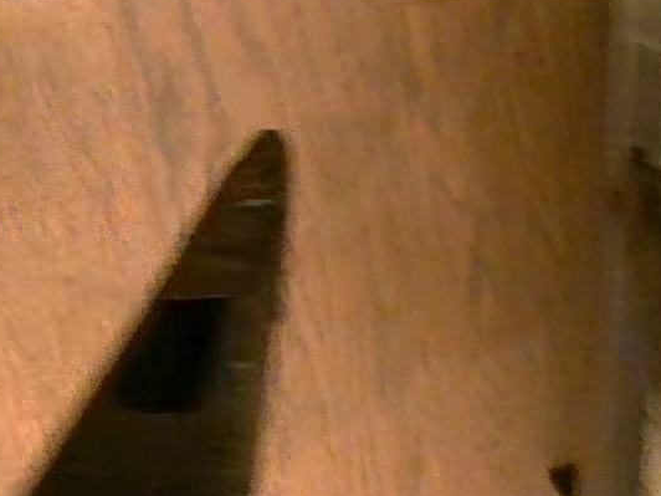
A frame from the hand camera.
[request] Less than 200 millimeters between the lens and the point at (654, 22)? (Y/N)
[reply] N
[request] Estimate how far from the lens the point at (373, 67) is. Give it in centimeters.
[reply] 41.3 centimeters
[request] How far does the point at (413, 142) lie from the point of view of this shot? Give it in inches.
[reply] 17.1 inches
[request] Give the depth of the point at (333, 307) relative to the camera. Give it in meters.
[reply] 0.469 meters
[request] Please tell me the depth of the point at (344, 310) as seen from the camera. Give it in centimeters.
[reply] 47.1 centimeters
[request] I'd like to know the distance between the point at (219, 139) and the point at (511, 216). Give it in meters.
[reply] 0.175 meters
